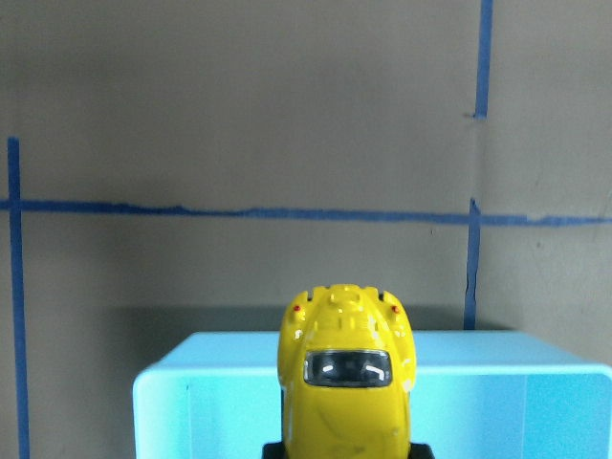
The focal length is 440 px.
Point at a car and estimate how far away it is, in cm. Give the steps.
Position in the image: (360, 386)
Edge pixels: (277, 371), (415, 371)
Apparent size = 415 - 277 = 138 px
Physical size: about 4.4 cm
Distance from the camera = focal length * physical size / apparent size = 440 * 4.4 / 138 = 14.0 cm
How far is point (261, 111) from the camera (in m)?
0.371
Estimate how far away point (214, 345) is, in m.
0.348
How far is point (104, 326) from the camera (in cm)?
38.7
